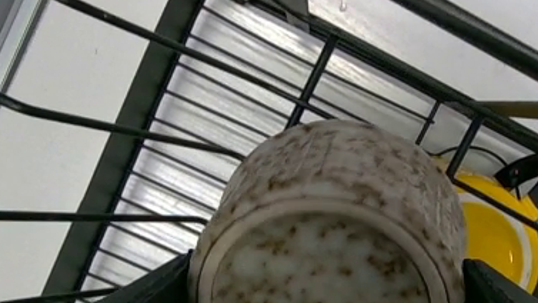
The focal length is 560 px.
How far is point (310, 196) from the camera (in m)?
0.12
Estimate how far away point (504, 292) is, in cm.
11.7
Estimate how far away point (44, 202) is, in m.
0.36
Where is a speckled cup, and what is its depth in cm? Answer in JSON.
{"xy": [328, 259], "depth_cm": 12.5}
